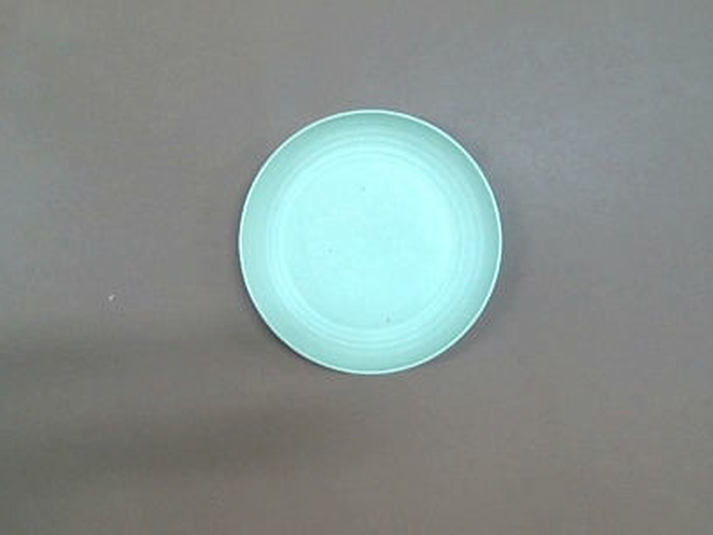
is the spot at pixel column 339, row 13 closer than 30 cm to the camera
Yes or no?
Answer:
no
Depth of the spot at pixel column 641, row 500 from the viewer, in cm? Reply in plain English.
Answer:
From the viewpoint of this photo, the spot at pixel column 641, row 500 is 61.7 cm away.
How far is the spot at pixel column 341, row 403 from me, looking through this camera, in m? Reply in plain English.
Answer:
The spot at pixel column 341, row 403 is at a depth of 0.620 m.
